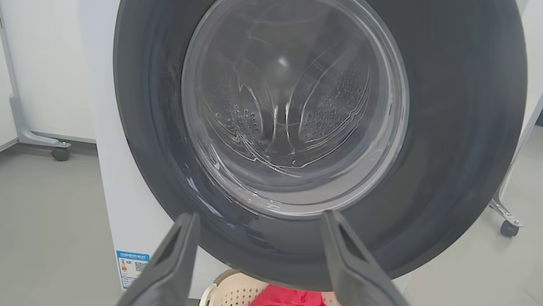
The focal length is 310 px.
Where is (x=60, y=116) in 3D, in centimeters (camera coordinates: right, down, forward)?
(-73.9, -12.9, 106.5)

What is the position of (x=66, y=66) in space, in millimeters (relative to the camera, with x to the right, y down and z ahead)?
(-659, -279, 995)

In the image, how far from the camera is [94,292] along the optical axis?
1.989 feet

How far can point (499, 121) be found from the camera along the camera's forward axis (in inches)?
11.40

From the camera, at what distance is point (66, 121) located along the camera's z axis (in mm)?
1073

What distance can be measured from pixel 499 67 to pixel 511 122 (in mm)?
49

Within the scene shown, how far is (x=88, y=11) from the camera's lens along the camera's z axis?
40.5 cm

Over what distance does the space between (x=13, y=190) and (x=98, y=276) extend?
45.7cm

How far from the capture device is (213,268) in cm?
56.7

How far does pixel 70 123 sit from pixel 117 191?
739 millimetres

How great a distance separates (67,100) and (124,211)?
72.9cm

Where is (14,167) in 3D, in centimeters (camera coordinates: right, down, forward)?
(-84.7, 4.5, 97.3)

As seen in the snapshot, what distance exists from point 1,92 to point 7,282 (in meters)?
0.724

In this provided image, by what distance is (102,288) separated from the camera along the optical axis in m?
0.620

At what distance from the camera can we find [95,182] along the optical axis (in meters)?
0.980

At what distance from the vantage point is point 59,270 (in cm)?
63.3

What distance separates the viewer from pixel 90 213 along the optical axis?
84.0 centimetres

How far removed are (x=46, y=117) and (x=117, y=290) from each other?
2.532 feet
